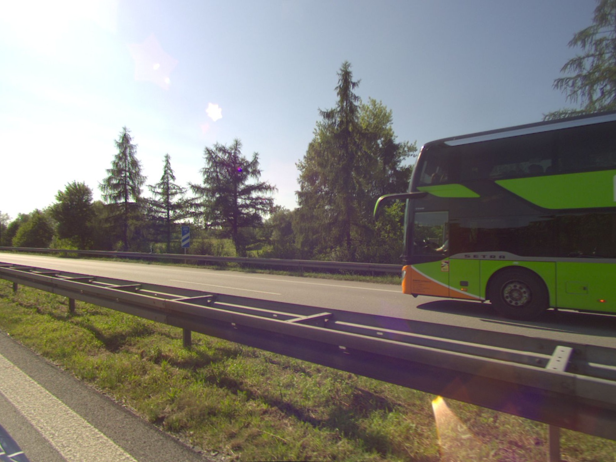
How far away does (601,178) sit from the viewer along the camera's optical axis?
719 centimetres

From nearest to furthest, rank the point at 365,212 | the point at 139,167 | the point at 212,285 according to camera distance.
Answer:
the point at 212,285 < the point at 365,212 < the point at 139,167

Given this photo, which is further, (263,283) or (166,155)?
(166,155)

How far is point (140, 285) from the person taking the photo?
12.7m

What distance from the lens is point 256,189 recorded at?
1025 inches

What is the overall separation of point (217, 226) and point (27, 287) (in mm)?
16368

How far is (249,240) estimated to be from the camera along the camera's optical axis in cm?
2651

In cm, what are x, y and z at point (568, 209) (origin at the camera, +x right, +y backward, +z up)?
(484, -742, 39)

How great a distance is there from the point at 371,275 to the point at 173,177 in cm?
2177

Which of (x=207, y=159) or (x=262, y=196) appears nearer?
(x=207, y=159)

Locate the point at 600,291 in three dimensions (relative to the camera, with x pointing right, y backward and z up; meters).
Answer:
(5.21, -7.14, -1.05)

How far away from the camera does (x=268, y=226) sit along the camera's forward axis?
28472 mm

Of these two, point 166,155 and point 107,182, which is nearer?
point 166,155

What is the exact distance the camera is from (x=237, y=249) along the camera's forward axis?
27.5 meters

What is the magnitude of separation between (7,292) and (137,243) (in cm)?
2764

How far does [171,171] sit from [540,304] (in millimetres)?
32174

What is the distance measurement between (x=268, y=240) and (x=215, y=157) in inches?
277

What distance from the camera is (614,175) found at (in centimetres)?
705

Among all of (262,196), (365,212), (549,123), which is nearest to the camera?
(549,123)

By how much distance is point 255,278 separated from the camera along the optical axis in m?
17.1

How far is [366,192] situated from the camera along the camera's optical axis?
21196 millimetres

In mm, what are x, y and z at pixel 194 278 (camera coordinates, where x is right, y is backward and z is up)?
(-4917, -16343, -1977)

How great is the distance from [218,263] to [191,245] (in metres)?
2.27
